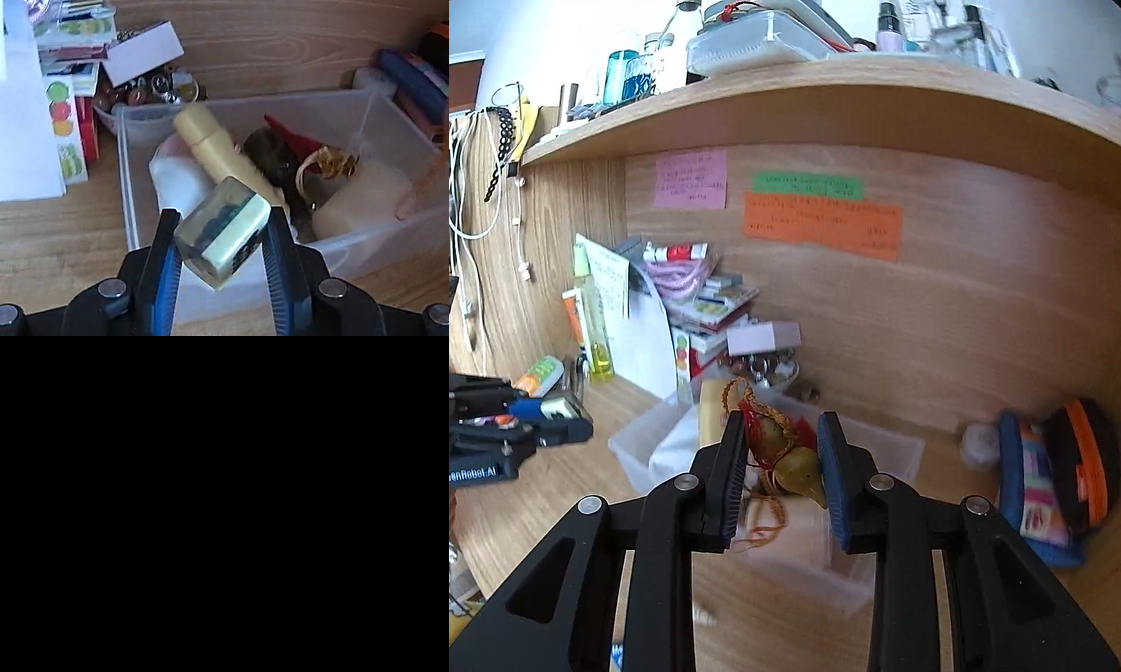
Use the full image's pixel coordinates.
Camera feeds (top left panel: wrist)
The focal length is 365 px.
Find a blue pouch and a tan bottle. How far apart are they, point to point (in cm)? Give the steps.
Blue pouch: pixel (438, 106), depth: about 39.1 cm
Tan bottle: pixel (218, 152), depth: about 23.8 cm
Offset in the image plane: about 26.8 cm
Depth offset = 39.1 - 23.8 = 15.3 cm
Total distance = sqrt(offset in the image plane^2 + depth offset^2) = sqrt(26.8^2 + 15.3^2) = 30.9 cm
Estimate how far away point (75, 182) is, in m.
0.31
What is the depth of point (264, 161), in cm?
29.9
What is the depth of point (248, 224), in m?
0.10
